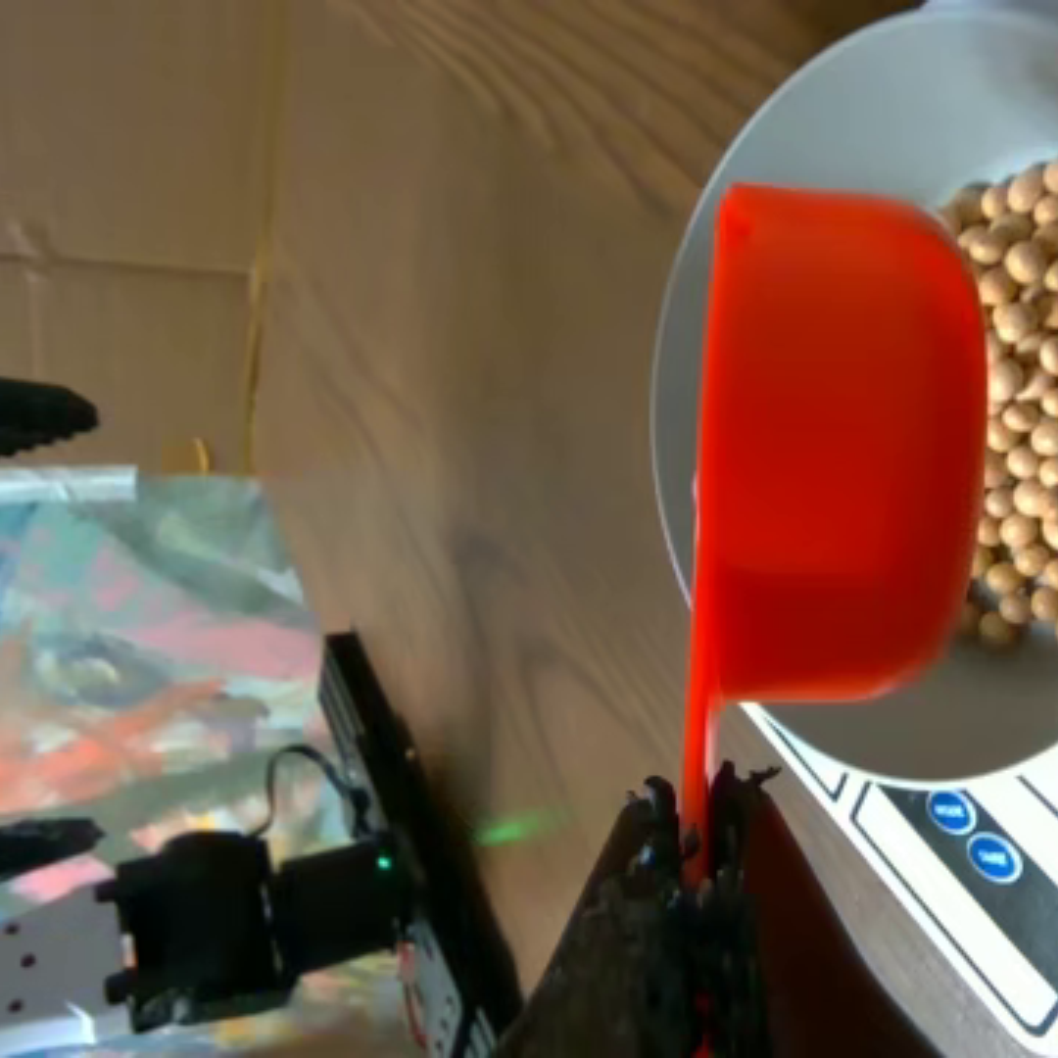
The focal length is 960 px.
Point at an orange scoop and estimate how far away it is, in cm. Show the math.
Location: (844, 333)
Edges: (697, 507), (973, 525)
Apparent size = sqrt((973 - 697)^2 + (525 - 507)^2) = 277 px
Physical size: about 3.1 cm
Distance = focal length * physical size / apparent size = 960 * 3.1 / 277 = 10.7 cm
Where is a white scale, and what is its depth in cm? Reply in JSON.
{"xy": [1047, 865], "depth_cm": 20.2}
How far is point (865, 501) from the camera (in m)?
0.100
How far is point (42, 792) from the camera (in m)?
1.038
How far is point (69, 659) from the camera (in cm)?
97.8
